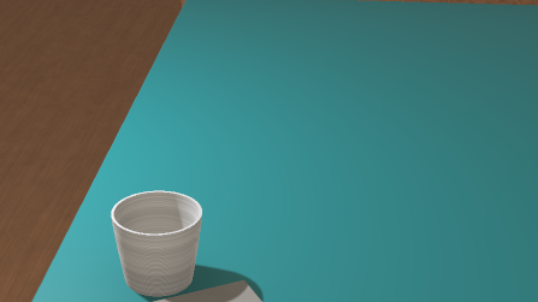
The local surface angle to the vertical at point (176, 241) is 6°.
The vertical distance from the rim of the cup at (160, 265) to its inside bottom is 5.8cm.
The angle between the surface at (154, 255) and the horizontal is 83°.
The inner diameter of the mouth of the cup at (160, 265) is 6.7cm.
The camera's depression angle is 25°.
